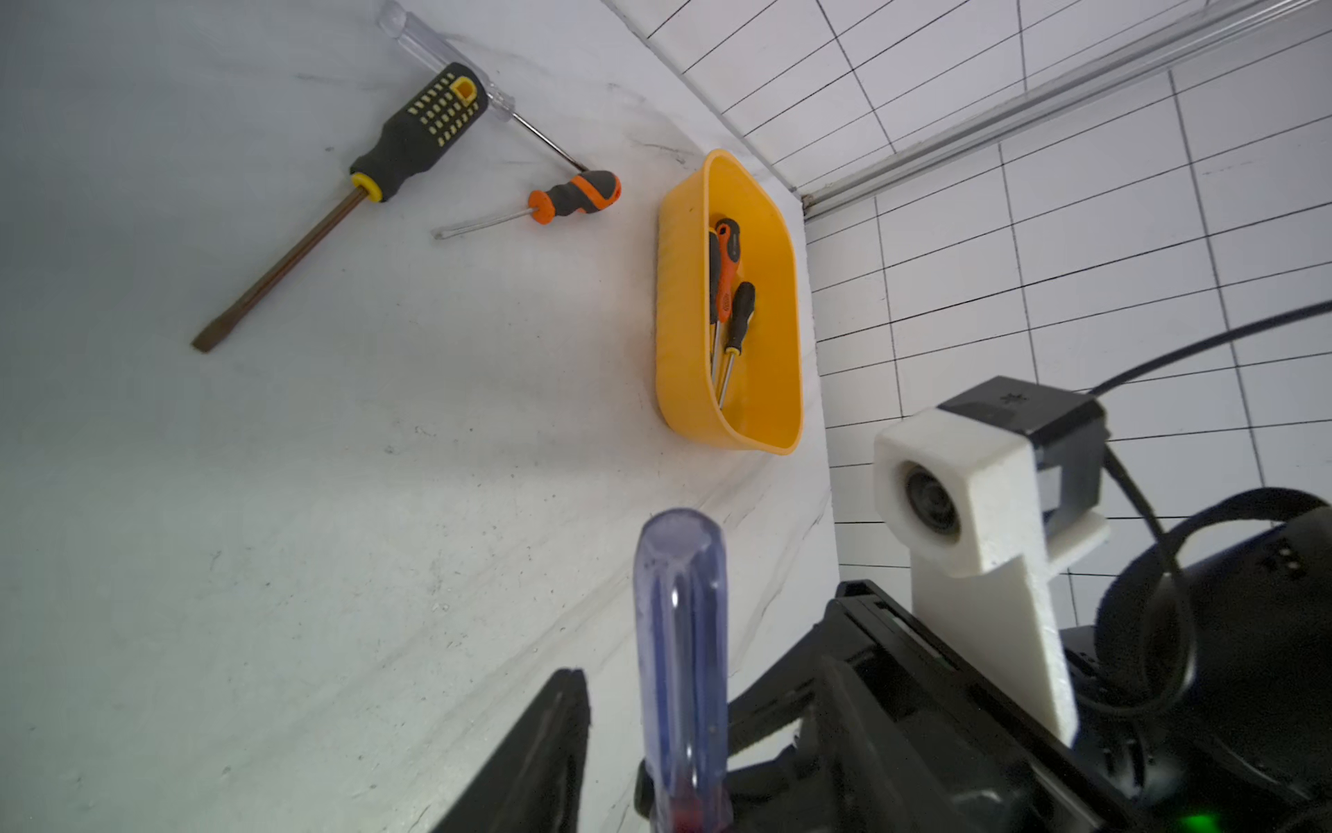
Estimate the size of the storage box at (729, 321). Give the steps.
Actual size ≈ 24.5 cm
Edges: (728, 448), (732, 155)
Size in pixels = √((732 - 728)² + (448 - 155)²) = 293 px
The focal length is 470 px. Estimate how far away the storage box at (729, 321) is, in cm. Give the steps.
Depth = focal length × actual size / size in pixels = 470 × 24.5 / 293 = 39.3 cm
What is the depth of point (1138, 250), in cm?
54.7
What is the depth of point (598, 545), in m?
0.324
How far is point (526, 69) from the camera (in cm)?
32.9
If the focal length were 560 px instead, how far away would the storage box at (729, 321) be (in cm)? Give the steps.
Depth = focal length × actual size / size in pixels = 560 × 24.5 / 293 = 46.8 cm
